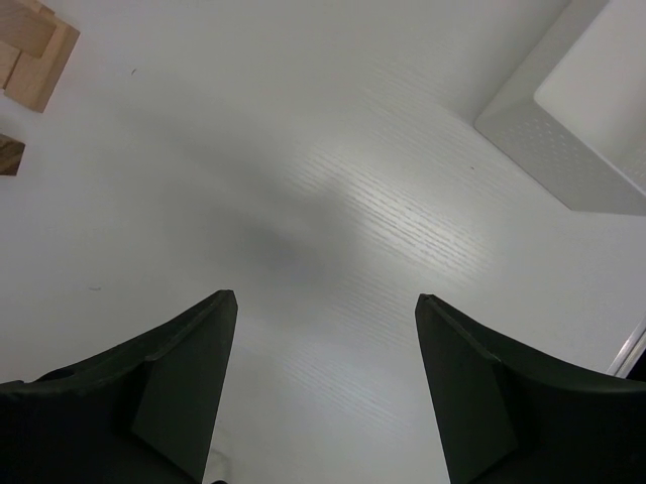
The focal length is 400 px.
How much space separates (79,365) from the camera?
82 mm

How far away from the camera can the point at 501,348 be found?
0.298 feet

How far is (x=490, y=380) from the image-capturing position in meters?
0.081

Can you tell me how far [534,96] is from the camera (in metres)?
0.234

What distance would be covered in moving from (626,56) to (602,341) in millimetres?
244

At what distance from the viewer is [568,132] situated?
0.239 meters

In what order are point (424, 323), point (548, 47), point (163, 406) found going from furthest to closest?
point (548, 47) > point (424, 323) > point (163, 406)

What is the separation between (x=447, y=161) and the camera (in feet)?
1.098

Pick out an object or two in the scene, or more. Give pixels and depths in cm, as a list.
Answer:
- white box [570, 112]: 32.8 cm

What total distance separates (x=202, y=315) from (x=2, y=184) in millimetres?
337

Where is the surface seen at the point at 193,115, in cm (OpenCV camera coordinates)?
(-11.4, -11.0, 32.9)

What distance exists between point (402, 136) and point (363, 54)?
7.3cm

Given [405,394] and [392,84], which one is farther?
[405,394]

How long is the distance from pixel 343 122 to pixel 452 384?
26.6 centimetres

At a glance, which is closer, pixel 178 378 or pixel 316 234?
pixel 178 378

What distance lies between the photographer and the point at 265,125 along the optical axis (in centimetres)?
33.0

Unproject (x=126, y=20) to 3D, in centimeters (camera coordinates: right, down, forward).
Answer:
(-16.6, -18.4, 32.0)

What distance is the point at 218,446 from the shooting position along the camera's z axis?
0.368 meters
